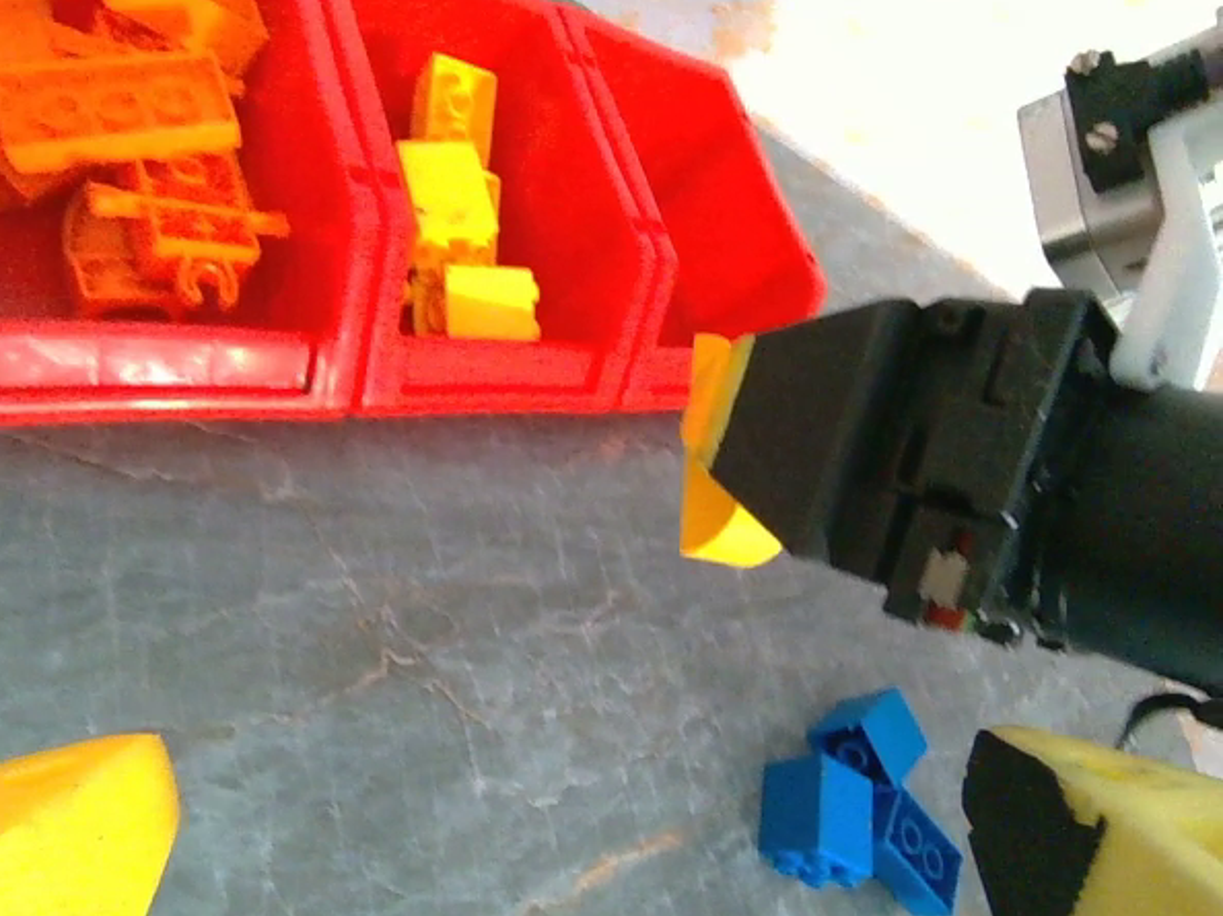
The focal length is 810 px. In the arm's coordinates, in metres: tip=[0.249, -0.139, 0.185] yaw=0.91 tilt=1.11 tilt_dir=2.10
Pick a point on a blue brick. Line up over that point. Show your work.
Blue brick: at (818, 805)
Going straight down, the gripper lands at: (181, 868)
Gap right in the picture ~ 0.226 m
Gap up in the picture ~ 0.030 m
Picture right, in the arm's axes = (cos(yaw), sin(yaw)) = (cos(0.91), sin(0.91)) = (0.614, 0.790)
Picture up, in the arm's axes = (-sin(yaw), cos(yaw)) = (-0.790, 0.614)
Move = gap right * picture right + gap up * picture up = 0.226 * (0.614, 0.790) + 0.030 * (-0.790, 0.614) = (0.115, 0.197) m
New position = tip + move = (0.249, -0.139) + (0.115, 0.197) = (0.364, 0.058) m
Length of the move = sqrt(0.115**2 + 0.197**2) = 0.228 m
Lined up to begin with (within 0.02 m)? 0.228 >= 0.02, so no
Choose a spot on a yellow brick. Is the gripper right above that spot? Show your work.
Yellow brick: at (488, 297)
Going straight down, the gripper lands at: (181, 868)
Gap right in the picture ~ 0.057 m
Gap up in the picture ~ 0.199 m
Picture right, in the arm's axes = (cos(yaw), sin(yaw)) = (cos(0.91), sin(0.91)) = (0.614, 0.790)
Picture up, in the arm's axes = (-sin(yaw), cos(yaw)) = (-0.790, 0.614)
Move = gap right * picture right + gap up * picture up = 0.057 * (0.614, 0.790) + 0.199 * (-0.790, 0.614) = (-0.122, 0.167) m
New position = tip + move = (0.249, -0.139) + (-0.122, 0.167) = (0.127, 0.028) m
Length of the move = sqrt((-0.122)**2 + 0.167**2) = 0.207 m
Lined up (within 0.02 m)? 0.207 >= 0.02, so no
